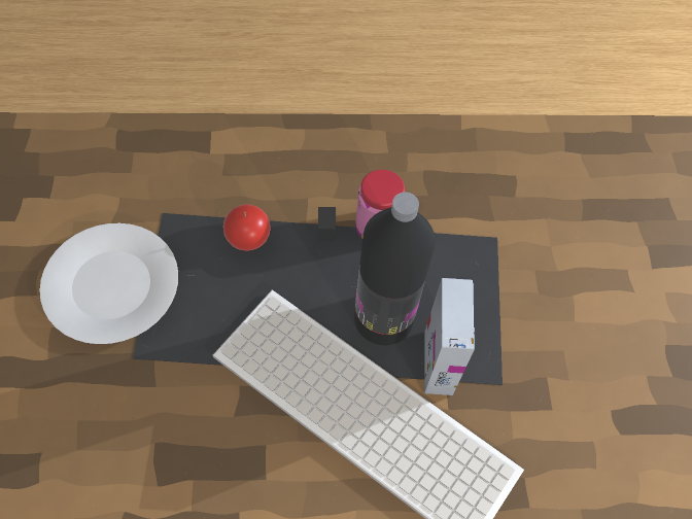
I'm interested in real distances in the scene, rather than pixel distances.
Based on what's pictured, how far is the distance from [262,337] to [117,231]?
284 millimetres

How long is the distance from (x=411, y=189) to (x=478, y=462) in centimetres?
45.0

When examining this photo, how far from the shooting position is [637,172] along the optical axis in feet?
4.320

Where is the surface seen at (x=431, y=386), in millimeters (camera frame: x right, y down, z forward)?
(118, 174, 1090)

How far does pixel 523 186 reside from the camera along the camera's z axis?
1294 mm

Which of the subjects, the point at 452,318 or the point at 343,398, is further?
the point at 343,398

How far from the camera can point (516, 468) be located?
105.7 centimetres

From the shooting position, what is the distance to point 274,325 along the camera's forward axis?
1.139 meters

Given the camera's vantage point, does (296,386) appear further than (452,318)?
Yes

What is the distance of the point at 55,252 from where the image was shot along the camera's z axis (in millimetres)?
1185

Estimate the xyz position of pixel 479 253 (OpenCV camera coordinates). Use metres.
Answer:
(0.206, -0.009, 1.229)

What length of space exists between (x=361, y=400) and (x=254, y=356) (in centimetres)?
16.2

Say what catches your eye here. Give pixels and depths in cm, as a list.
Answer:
- plate (108, 283): 117.6 cm
- keyboard (368, 414): 108.2 cm
- block (326, 223): 120.1 cm
- box (449, 336): 97.4 cm

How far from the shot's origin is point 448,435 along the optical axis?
1072 millimetres

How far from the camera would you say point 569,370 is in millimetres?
1144

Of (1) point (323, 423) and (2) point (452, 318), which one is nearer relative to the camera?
(2) point (452, 318)

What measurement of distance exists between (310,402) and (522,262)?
39.8 cm

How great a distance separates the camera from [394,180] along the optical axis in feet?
3.778
